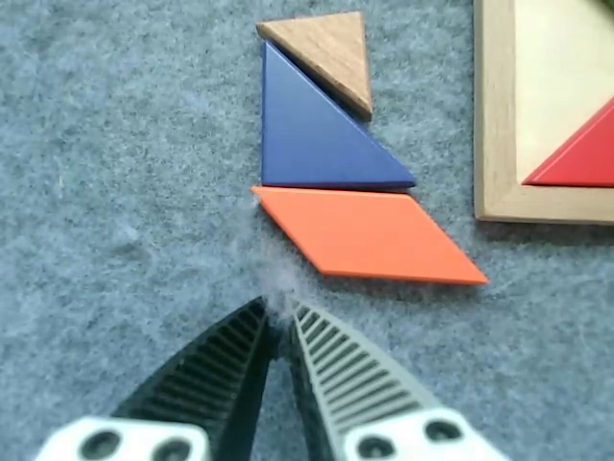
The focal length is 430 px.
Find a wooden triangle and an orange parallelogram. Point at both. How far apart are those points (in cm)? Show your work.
Wooden triangle: pixel (327, 47), depth ≈ 13.3 cm
Orange parallelogram: pixel (369, 236), depth ≈ 12.5 cm
Difference in the image plane ≈ 5.9 cm
Depth difference = 13.3 - 12.5 = 0.8 cm
Distance = √(difference in the image plane² + depth difference²) = √(5.9² + 0.8²) = 6.0 cm
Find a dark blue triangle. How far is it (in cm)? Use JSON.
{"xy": [313, 134], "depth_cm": 13.1}
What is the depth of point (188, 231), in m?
0.138
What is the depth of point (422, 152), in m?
0.137
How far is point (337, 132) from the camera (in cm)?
13.0
